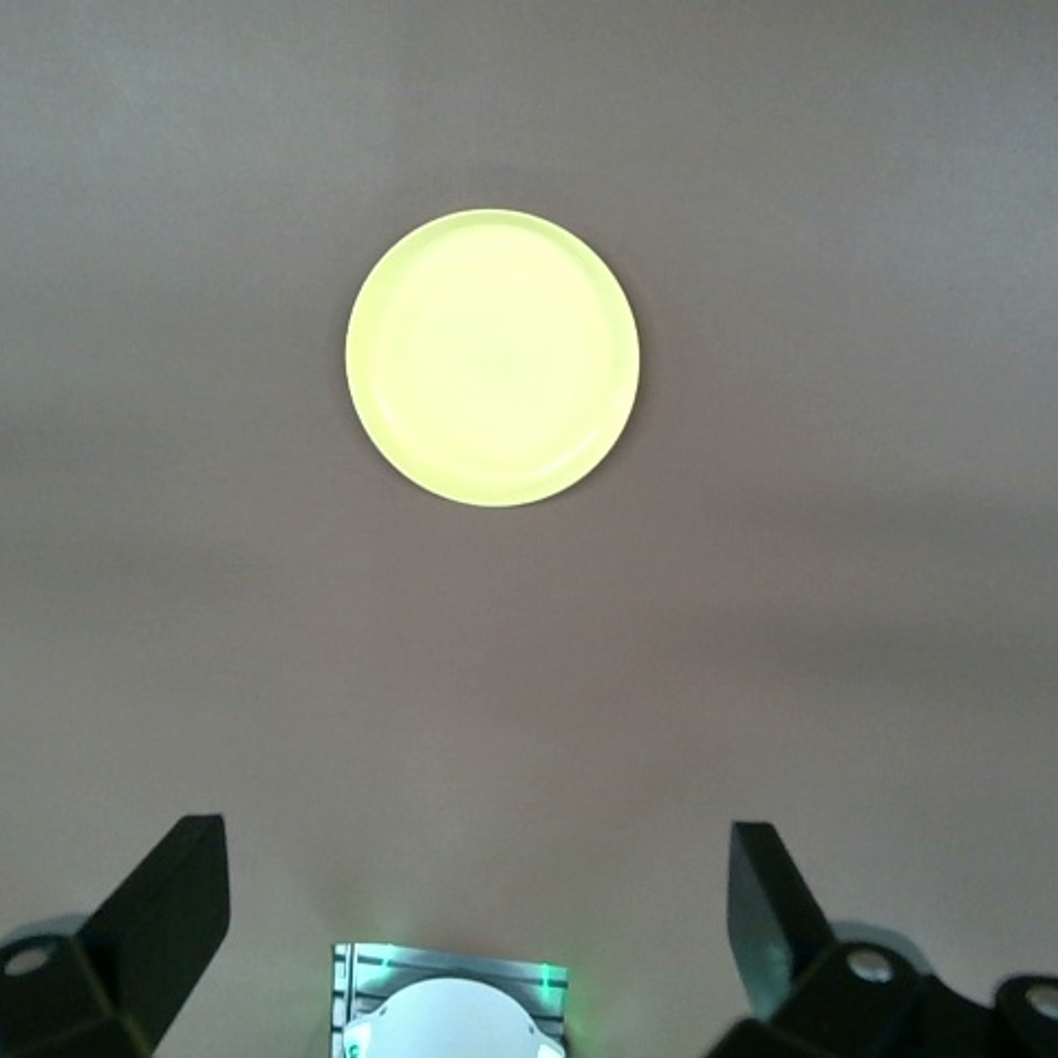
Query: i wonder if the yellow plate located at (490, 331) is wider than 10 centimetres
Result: Yes
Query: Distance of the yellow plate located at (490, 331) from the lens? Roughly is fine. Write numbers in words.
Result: Fifty-four centimetres
